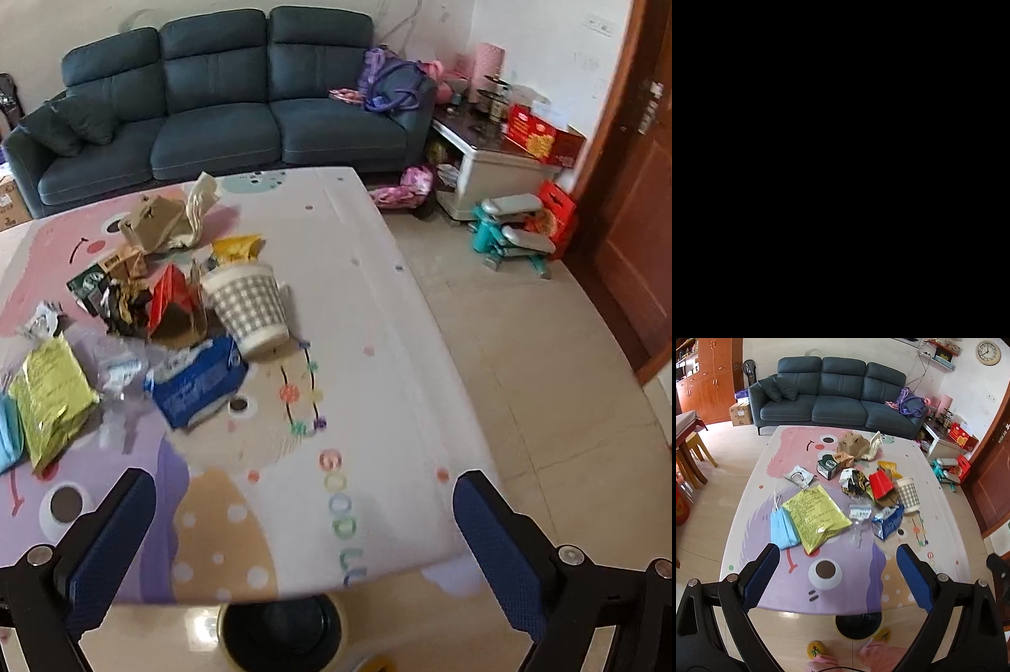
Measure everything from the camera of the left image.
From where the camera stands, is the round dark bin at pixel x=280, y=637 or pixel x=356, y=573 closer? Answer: pixel x=356, y=573
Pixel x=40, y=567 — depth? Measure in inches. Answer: approximately 2.1 in
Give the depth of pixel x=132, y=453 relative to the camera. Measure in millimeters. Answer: approximately 324 mm
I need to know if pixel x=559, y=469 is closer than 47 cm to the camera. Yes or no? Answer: no
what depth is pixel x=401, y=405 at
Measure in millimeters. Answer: approximately 389 mm
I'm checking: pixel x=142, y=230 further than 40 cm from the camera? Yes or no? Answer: yes
